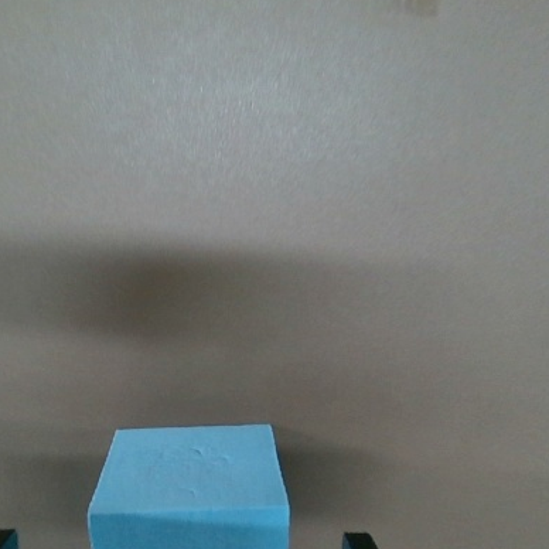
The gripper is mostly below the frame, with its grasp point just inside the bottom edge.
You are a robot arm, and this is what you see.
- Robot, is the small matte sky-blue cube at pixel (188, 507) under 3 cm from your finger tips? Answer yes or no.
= yes
